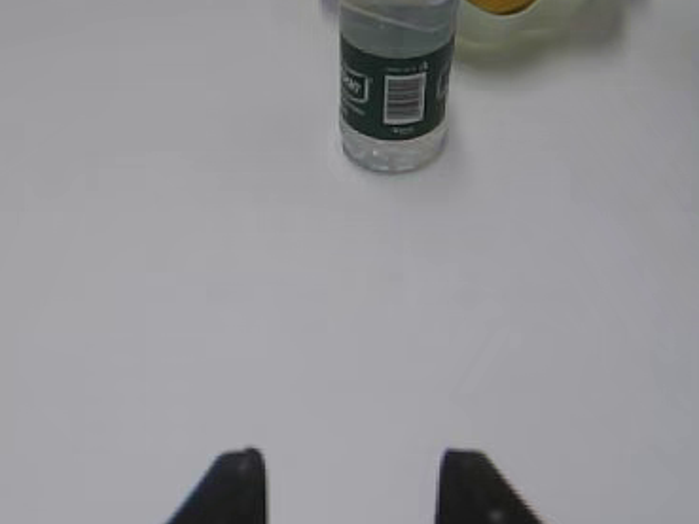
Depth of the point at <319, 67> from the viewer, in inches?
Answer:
22.6 inches
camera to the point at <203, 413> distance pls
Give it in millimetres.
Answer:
398 millimetres
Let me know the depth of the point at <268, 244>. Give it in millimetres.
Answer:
468 millimetres
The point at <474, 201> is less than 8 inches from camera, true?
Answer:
No
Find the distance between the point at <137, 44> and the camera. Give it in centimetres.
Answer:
58.7 centimetres
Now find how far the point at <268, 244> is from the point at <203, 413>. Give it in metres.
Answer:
0.104 metres
